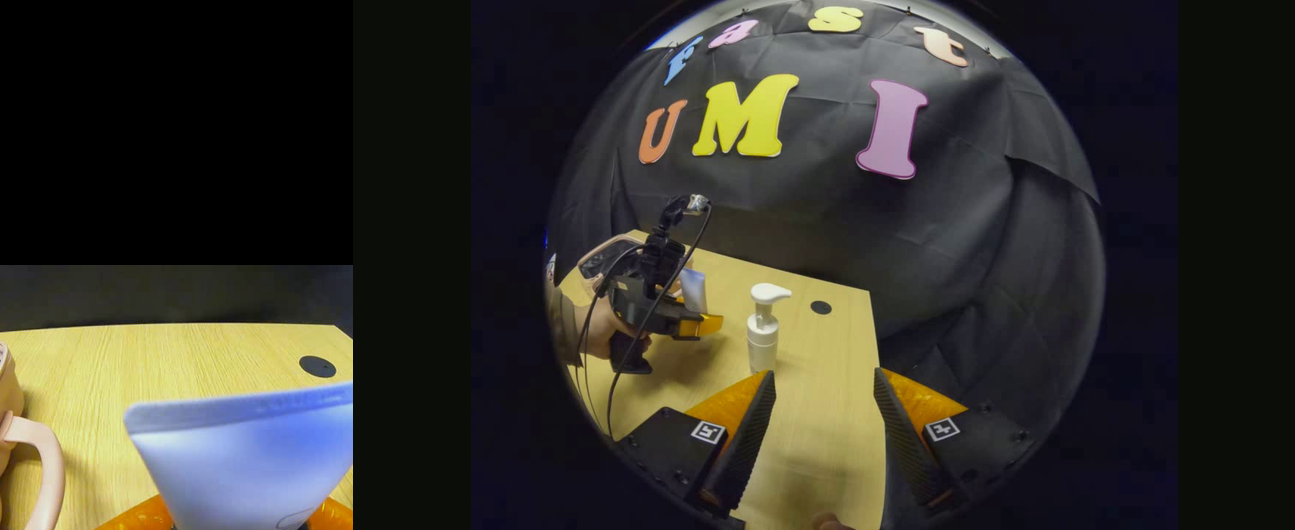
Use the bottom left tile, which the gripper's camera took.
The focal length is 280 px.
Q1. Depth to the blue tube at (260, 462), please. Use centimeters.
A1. It's 5.4 centimeters away.

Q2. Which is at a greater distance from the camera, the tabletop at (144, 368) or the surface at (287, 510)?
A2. The tabletop at (144, 368), I'd say.

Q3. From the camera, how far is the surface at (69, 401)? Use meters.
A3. Around 0.265 meters.

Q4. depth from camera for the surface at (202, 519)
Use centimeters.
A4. 7.2 centimeters from the camera.

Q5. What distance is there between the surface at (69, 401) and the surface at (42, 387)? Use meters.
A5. Approximately 0.048 meters.

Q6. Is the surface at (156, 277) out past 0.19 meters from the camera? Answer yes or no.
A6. yes

